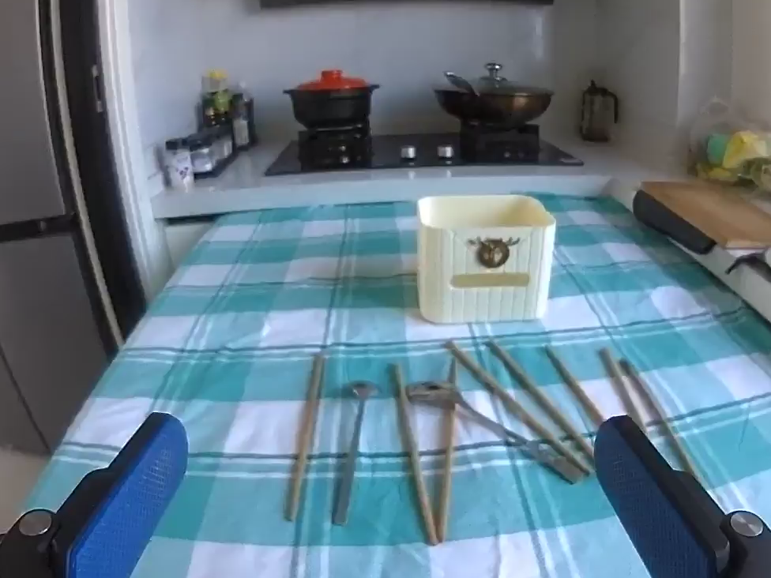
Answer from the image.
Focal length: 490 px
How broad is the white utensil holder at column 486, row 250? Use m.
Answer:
About 0.158 m.
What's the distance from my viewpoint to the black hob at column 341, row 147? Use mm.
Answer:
About 1199 mm.
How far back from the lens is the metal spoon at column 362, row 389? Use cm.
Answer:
About 48.0 cm.
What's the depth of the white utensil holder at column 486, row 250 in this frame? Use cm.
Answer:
About 54.6 cm.
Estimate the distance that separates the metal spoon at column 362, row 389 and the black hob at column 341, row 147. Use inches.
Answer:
About 33.5 in.
